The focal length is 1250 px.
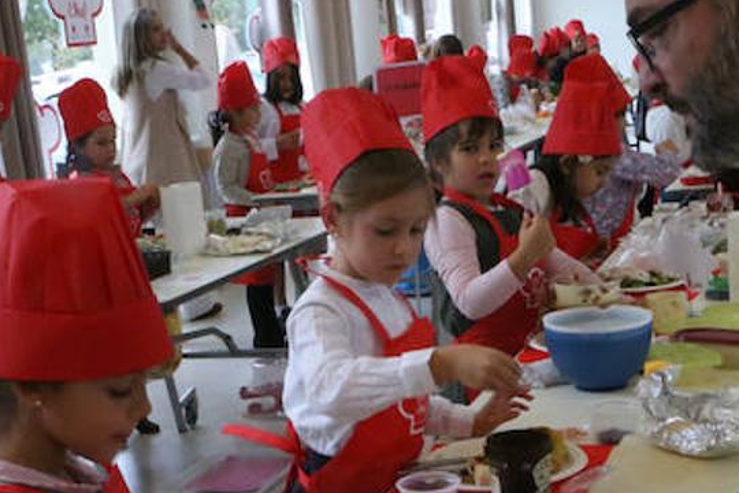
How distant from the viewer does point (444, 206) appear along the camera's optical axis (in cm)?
318

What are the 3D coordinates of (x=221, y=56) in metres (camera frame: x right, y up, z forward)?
(-0.98, 1.24, 8.46)

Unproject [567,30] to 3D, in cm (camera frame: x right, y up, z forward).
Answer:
(205, 220, 1318)

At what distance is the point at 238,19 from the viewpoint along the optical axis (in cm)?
894

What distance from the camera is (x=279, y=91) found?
291 inches

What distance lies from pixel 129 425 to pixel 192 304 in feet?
19.3

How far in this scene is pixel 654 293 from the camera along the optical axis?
2.95m

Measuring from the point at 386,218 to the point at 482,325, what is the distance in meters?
0.96

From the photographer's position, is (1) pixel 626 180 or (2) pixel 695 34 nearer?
(2) pixel 695 34

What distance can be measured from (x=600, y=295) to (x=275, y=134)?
4.42m

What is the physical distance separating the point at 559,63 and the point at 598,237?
5.90 metres

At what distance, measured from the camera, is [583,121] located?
3567mm

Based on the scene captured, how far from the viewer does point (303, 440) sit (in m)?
2.08

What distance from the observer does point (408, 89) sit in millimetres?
6207

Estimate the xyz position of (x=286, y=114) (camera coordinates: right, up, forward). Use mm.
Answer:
(-478, 755, 7397)

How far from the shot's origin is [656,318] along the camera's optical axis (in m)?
2.73

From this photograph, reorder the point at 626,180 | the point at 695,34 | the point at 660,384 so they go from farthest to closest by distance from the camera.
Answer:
the point at 626,180
the point at 660,384
the point at 695,34

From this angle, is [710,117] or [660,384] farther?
[660,384]

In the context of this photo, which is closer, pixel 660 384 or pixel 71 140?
pixel 660 384

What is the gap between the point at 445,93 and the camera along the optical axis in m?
3.26

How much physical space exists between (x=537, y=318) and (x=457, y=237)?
0.28 metres

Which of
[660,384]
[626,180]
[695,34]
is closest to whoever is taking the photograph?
[695,34]

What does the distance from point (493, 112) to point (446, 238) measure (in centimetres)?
43
